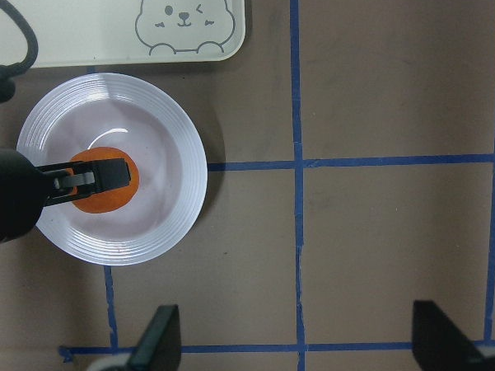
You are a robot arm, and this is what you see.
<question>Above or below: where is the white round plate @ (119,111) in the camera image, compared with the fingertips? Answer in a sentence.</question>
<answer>In the camera image, the white round plate @ (119,111) is above the fingertips.</answer>
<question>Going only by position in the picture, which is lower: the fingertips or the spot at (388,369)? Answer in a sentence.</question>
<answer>The spot at (388,369) is lower in the picture.</answer>
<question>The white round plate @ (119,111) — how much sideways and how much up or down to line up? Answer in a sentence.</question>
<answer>To center the white round plate @ (119,111) on the tool axis, the gripper moves 18.0 cm to the left and 10.3 cm up.</answer>
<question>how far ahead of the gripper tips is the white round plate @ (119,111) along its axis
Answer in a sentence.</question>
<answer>The gripper's remaining advance to be level with the white round plate @ (119,111) is 28.9 cm.</answer>
